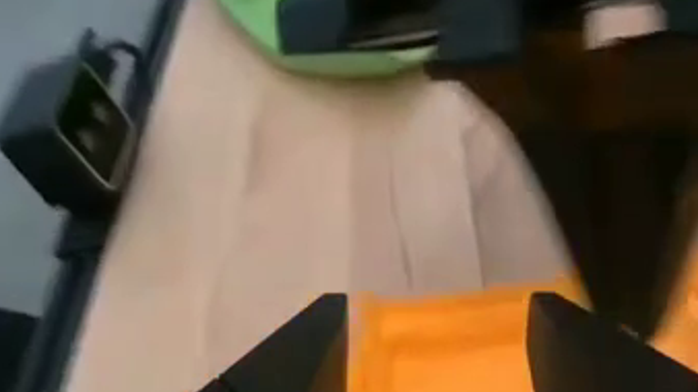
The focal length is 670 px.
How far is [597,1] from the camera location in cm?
13.6

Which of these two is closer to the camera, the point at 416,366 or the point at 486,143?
the point at 416,366

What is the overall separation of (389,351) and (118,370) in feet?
0.324

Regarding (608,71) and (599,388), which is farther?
(608,71)

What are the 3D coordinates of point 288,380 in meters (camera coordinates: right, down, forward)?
(-0.007, 0.020, 0.074)

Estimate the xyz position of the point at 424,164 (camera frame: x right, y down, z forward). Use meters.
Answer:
(0.031, -0.013, 0.271)

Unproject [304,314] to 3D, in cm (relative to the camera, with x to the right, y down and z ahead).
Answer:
(-0.6, 1.7, 9.6)

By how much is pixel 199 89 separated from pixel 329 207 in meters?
0.119

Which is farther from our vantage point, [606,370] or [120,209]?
[120,209]

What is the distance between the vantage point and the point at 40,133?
0.858 feet

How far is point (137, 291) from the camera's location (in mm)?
265

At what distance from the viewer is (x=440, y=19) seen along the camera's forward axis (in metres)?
0.159

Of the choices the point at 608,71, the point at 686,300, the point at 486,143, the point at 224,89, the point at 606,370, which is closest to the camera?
the point at 606,370

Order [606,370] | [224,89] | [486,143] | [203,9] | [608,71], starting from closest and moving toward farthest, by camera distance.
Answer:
[606,370] → [608,71] → [486,143] → [224,89] → [203,9]

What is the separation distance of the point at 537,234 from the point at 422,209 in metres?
0.045

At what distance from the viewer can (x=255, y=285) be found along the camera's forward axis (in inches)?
9.89

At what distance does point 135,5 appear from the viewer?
1.387 feet

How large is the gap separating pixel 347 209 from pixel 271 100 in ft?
0.286

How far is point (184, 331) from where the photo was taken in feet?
0.806

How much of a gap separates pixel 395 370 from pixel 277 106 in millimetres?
154

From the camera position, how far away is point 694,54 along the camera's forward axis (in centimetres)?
12.6

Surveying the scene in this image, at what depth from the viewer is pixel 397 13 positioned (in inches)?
6.95

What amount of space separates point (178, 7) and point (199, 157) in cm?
14.0
